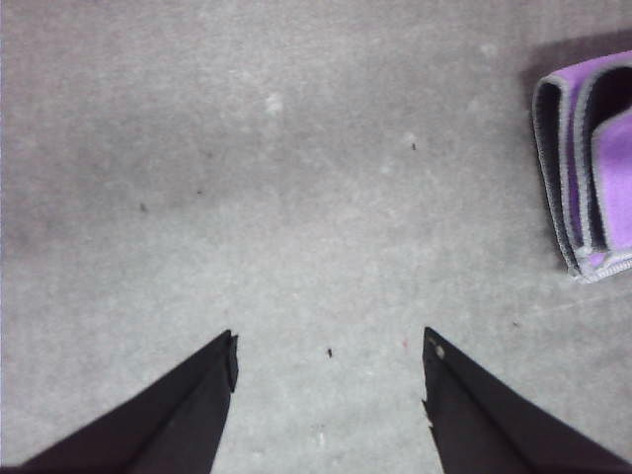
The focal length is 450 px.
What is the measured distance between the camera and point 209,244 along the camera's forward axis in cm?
23.8

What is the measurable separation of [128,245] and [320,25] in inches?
6.07

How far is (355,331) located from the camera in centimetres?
25.4

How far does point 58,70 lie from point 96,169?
51 millimetres

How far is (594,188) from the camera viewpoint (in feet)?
0.813

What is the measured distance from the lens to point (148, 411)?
8.4 centimetres

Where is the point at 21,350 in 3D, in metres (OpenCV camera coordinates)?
(-0.153, 0.057, 0.224)

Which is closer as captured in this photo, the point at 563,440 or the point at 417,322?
the point at 563,440

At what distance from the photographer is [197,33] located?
0.232m

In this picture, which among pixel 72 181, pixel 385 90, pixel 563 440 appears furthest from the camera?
pixel 385 90

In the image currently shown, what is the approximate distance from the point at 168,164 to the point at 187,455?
173 mm

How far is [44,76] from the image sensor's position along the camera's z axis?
22.1 centimetres

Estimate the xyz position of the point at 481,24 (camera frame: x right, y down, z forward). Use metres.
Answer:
(0.088, -0.122, 0.259)

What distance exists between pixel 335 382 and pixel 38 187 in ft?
0.605

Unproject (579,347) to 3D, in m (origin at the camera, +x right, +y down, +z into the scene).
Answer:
(0.155, 0.069, 0.280)

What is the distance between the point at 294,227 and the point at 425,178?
0.080 meters

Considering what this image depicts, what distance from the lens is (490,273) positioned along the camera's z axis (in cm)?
26.7

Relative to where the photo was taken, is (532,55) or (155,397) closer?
(155,397)

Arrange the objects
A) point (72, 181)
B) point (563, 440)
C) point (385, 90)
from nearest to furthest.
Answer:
point (563, 440)
point (72, 181)
point (385, 90)

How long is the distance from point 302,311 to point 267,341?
0.98 inches

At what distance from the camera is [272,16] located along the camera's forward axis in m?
0.238

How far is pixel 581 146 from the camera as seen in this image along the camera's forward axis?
0.790ft

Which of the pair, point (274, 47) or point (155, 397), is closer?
point (155, 397)
